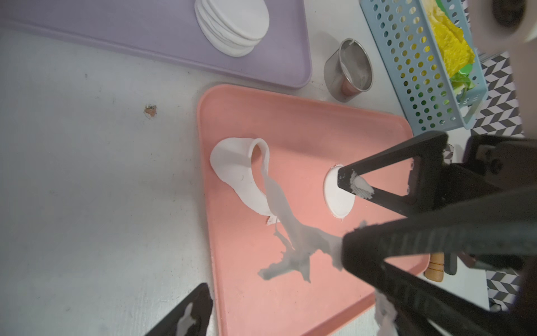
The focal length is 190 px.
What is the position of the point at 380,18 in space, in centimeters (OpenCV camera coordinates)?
(19.1, -27.8, 35.5)

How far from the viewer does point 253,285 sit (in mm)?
201

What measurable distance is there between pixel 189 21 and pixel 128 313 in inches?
10.46

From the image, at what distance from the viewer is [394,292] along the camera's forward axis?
0.250ft

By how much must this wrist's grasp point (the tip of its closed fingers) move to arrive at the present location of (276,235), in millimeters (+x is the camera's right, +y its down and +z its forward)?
(-5, 15, 126)

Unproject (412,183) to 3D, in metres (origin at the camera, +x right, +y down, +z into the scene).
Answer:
(0.109, 0.006, 0.155)

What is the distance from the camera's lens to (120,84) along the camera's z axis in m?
0.167

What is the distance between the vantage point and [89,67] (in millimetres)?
158

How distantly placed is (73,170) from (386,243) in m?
0.216

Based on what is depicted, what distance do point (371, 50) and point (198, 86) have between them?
34.9 cm

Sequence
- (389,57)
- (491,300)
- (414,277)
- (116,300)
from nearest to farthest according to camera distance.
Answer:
(414,277) → (116,300) → (389,57) → (491,300)

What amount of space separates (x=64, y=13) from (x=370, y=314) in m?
0.457

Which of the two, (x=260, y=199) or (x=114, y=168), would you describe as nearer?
(x=114, y=168)

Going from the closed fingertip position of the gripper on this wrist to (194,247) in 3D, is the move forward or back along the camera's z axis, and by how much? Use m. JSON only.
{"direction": "forward", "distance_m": 0.084}

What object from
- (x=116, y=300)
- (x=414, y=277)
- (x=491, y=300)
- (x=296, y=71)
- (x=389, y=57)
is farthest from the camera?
(x=491, y=300)

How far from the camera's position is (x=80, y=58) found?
0.155m

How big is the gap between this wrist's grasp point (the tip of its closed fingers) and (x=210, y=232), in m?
0.114

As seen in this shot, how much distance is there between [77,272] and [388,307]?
0.207m

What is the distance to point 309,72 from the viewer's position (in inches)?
10.73

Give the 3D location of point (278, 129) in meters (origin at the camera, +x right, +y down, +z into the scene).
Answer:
(-0.001, -0.056, 0.242)

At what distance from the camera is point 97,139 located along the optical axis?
154mm

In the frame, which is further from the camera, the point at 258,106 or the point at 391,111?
the point at 391,111

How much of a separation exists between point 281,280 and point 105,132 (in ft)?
0.715

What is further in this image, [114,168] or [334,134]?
[334,134]

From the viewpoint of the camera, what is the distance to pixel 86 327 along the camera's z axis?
0.458ft

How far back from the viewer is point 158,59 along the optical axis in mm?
182

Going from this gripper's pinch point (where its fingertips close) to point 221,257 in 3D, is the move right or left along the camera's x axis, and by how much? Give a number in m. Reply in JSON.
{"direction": "left", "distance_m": 0.059}
